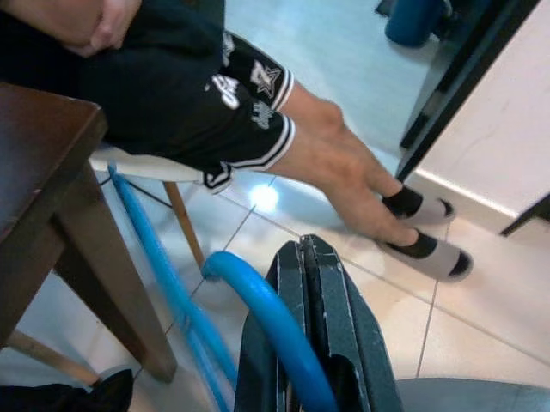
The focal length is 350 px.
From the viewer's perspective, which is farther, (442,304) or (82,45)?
(442,304)

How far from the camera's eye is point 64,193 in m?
0.207

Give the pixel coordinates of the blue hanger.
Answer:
[258, 305]

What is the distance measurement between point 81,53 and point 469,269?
982 millimetres

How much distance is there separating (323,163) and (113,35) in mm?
364

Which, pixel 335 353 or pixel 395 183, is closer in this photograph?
pixel 335 353

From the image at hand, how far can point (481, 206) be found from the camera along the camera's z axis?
1062 millimetres

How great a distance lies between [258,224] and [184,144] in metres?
0.600

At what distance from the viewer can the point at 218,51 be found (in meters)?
0.556

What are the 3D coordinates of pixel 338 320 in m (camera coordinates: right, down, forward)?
(0.013, 0.024, 0.072)

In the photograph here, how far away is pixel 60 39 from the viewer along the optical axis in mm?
416

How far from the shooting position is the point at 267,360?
0.223ft

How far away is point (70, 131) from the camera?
0.661 ft

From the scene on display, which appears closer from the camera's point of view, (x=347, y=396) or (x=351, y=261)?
(x=347, y=396)

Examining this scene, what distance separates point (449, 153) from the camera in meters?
1.013

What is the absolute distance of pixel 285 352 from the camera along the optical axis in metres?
0.065

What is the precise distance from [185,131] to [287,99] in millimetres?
269

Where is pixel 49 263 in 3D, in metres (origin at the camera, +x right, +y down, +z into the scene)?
(-0.146, 0.037, 0.223)
